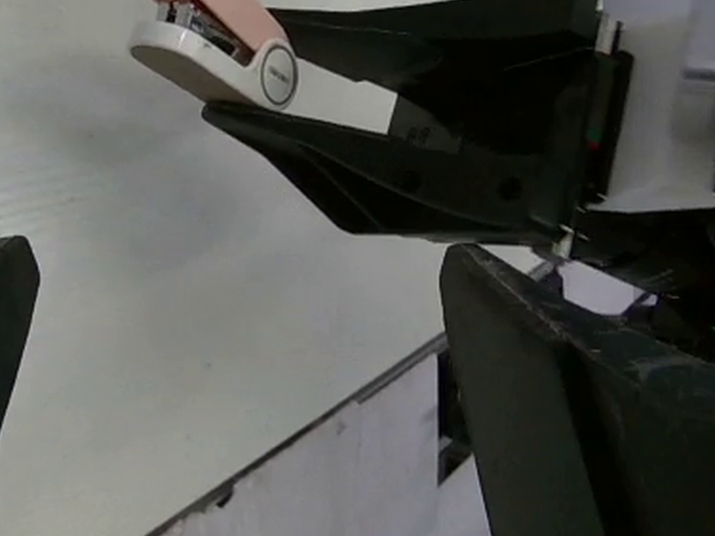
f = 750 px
fingertips to the stapler at (x=219, y=29) (millimetres): 118
